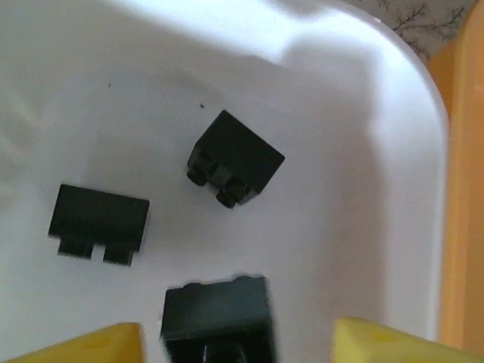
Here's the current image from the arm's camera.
Lateral shift needed to align the end effector with the white container @ (379, 146)?
Options: right 2.4 inches | left 2.4 inches
-> right 2.4 inches
For alignment with the white container @ (379, 146), how much vertical motion in the tool frame does the gripper need?
-> Up 0.7 inches
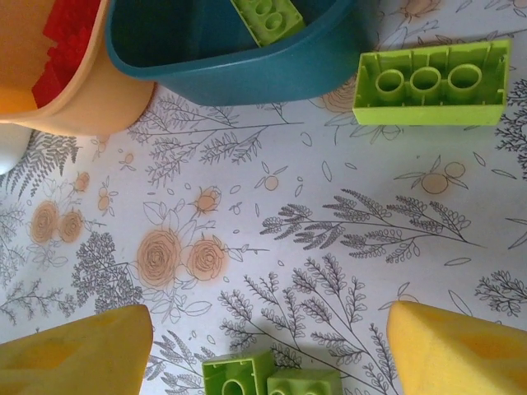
Lateral shift needed to align the end effector with the oblong green lego @ (430, 83)?
Options: right 3.1 inches | left 3.1 inches
-> right 3.1 inches
For alignment with the oblong green lego @ (430, 83), how much vertical motion in the tool frame does the gripper need?
Options: down 2.2 inches | up 2.2 inches
-> up 2.2 inches
